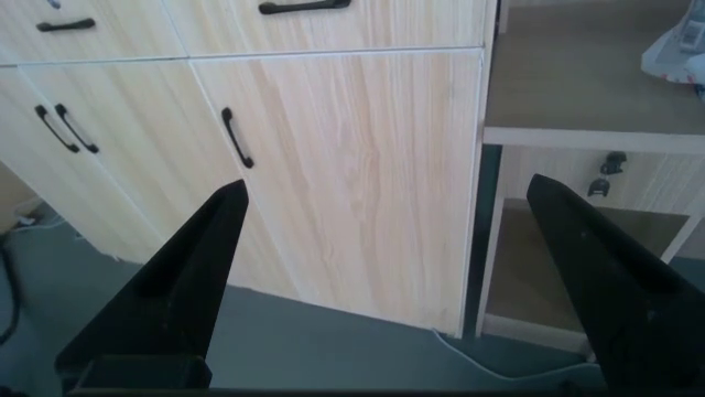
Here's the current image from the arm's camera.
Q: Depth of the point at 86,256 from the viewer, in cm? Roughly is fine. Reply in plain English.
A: The scene depth at the point at 86,256 is 129 cm.
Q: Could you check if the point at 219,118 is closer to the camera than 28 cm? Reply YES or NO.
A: NO
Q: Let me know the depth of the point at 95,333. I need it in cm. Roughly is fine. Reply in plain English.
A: Looking through the camera, the point at 95,333 is about 7 cm away.
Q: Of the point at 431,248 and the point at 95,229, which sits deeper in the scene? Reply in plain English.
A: Between the point at 95,229 and the point at 431,248, the one that lies farther from the camera is the point at 95,229.
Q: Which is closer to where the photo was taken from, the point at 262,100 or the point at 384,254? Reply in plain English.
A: The point at 262,100 and the point at 384,254 differ in depth, and the closer of them is the point at 262,100.
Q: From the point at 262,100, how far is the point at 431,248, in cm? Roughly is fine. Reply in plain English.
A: The Euclidean distance from the point at 262,100 to the point at 431,248 measures 40 cm.
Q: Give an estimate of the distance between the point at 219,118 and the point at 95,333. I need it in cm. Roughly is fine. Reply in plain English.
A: The point at 219,118 and the point at 95,333 are 58 cm apart.
